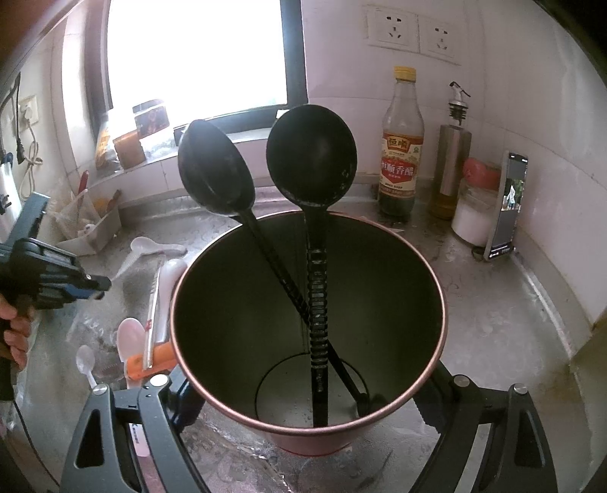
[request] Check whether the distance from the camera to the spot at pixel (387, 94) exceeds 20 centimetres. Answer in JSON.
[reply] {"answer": true}
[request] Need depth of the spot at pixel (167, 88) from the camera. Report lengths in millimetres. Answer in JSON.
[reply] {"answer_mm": 375}
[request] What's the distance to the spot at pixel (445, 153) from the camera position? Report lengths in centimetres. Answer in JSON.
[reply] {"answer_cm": 30}
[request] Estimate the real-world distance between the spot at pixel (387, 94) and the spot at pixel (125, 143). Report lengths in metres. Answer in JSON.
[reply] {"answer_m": 0.52}
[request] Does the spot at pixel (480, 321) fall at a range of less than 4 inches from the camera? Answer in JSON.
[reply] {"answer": false}
